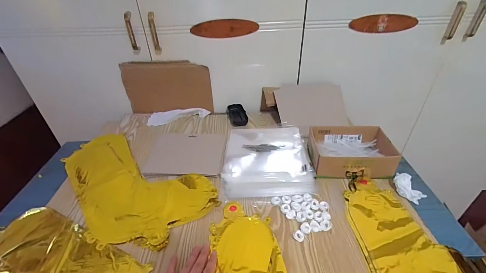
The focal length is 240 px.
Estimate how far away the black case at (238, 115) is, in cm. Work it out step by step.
Opposite edges: (237, 103), (237, 126)
Actual size ~ 7.6 cm
Size in pixels = 126 - 103 = 23 px
Depth = focal length * actual size / size in pixels = 240 * 7.6 / 23 = 79.3 cm
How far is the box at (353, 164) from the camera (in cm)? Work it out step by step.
Opposite edges: (308, 152), (400, 153)
Actual size ~ 23.4 cm
Size in pixels = sqrt((400 - 308)**2 + (153 - 152)**2) = 92 px
Depth = focal length * actual size / size in pixels = 240 * 23.4 / 92 = 61.0 cm
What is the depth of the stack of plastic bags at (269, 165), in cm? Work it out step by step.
Opposite edges: (220, 175), (314, 175)
Actual size ~ 24.6 cm
Size in pixels = 314 - 220 = 94 px
Depth = focal length * actual size / size in pixels = 240 * 24.6 / 94 = 62.8 cm
